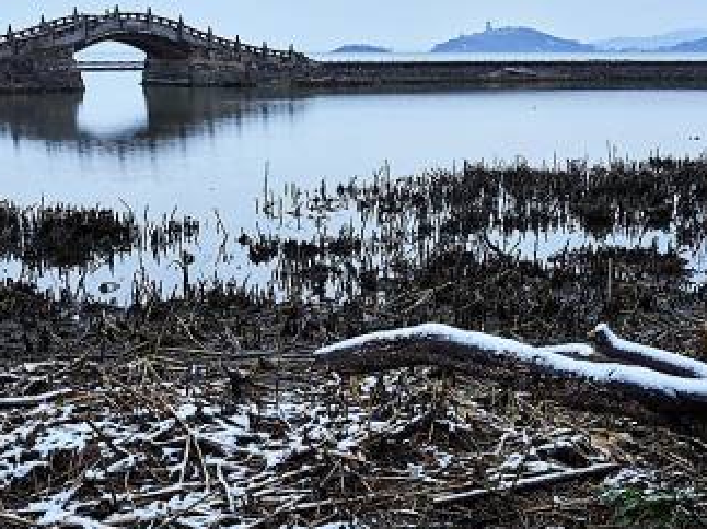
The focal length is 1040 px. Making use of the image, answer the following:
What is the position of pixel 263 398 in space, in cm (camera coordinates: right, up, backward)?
(-53, -80, -613)

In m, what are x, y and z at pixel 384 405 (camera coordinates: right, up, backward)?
(0.17, -0.79, -5.78)

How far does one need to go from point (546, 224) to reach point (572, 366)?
9934mm

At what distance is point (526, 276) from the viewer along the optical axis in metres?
10.4

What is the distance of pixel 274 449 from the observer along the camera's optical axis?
526 centimetres

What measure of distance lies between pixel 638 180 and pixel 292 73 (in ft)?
141

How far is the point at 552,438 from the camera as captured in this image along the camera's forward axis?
5271mm

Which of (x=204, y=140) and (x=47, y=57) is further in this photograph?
(x=47, y=57)

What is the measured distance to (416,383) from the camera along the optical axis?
6.22 meters

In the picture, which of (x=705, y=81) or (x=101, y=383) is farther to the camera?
(x=705, y=81)

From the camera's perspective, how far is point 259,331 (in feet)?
26.3

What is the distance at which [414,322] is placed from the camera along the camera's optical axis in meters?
8.39

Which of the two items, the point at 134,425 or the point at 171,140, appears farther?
the point at 171,140

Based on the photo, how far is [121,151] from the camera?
82.0 ft

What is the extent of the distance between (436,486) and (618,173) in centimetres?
1368

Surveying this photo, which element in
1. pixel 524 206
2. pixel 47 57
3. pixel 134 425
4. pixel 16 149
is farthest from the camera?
pixel 47 57

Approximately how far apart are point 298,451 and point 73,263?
721cm

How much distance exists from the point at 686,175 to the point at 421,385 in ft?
41.7

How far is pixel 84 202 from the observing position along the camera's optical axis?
16.4 metres

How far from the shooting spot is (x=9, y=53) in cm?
5067

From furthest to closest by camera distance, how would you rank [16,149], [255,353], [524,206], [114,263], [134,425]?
[16,149]
[524,206]
[114,263]
[255,353]
[134,425]

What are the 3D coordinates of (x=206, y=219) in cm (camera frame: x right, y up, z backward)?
(-211, 65, -1491)

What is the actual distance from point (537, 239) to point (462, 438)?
7844 millimetres
